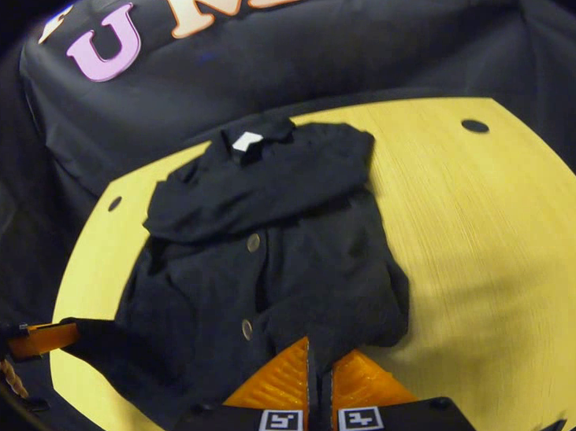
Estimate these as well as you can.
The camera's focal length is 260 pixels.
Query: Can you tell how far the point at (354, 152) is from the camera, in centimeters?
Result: 38 centimeters.
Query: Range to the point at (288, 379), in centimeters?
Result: 9 centimeters.
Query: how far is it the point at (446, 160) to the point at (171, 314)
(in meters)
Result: 0.45 meters.
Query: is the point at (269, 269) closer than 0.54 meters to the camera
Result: Yes.
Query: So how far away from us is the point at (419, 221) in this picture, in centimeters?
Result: 28 centimeters.
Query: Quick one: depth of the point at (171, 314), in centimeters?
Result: 27 centimeters.
